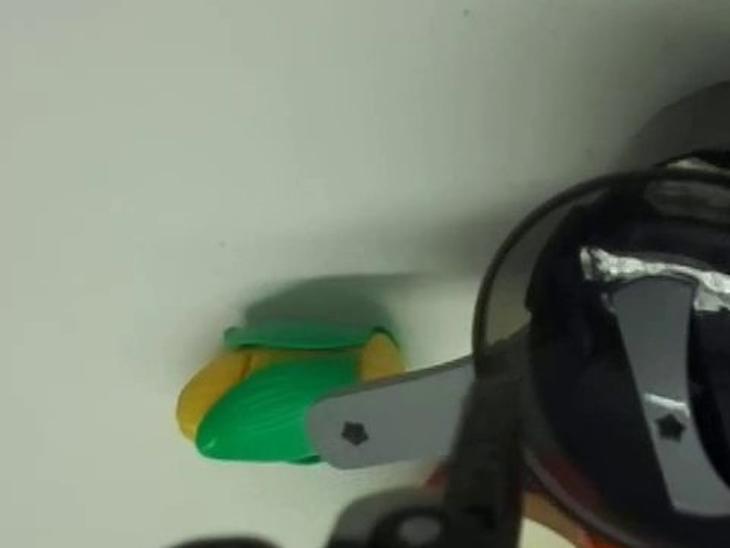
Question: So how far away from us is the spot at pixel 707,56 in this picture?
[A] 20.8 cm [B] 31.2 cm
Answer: B

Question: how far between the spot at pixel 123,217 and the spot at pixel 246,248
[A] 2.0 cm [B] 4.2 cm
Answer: B

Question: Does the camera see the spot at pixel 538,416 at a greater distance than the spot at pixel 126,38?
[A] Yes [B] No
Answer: B

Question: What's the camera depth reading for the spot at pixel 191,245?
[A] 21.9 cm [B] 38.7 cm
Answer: B

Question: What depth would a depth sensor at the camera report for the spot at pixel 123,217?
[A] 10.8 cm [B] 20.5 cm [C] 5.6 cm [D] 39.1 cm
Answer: D

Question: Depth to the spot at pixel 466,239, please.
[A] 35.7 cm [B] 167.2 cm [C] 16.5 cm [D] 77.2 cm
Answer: A

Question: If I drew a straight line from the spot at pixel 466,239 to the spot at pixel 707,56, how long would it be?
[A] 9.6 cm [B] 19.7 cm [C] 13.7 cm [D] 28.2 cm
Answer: A

